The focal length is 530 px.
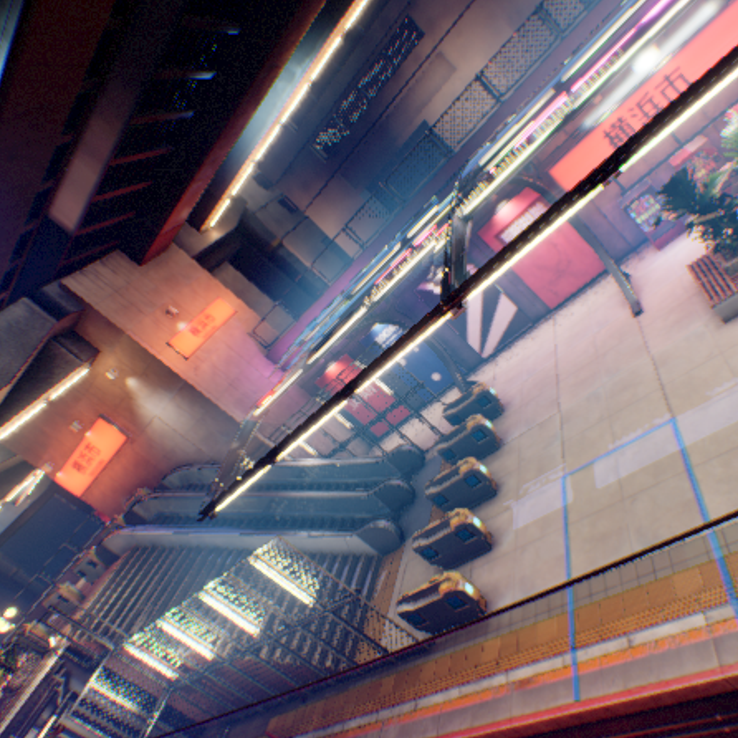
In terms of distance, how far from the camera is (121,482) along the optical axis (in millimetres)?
27444

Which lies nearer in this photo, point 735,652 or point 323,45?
point 735,652

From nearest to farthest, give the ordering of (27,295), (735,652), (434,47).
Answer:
(735,652) < (27,295) < (434,47)

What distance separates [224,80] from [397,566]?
695 inches

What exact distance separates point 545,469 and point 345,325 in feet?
23.4

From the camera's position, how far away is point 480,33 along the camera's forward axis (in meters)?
34.0

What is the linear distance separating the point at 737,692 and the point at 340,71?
132 ft

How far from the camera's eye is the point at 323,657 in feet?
51.2

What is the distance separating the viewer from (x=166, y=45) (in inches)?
608

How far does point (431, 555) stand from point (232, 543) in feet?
29.3

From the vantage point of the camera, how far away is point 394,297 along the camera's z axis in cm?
2173

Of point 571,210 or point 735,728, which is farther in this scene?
point 735,728

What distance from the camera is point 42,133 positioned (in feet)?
35.6

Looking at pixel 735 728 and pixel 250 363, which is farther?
pixel 250 363

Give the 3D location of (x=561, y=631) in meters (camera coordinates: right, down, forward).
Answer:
(3.83, 5.19, 10.29)

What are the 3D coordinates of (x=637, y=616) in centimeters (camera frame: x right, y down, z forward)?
(479, 440, 920)

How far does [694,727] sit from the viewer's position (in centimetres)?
811

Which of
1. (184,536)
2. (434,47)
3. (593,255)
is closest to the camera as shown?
(593,255)

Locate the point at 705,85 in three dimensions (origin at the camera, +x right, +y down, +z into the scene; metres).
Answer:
(3.33, -2.80, 5.11)

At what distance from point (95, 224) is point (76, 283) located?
252cm

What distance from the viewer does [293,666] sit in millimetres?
15751

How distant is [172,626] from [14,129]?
43.1 feet

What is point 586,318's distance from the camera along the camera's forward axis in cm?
1852
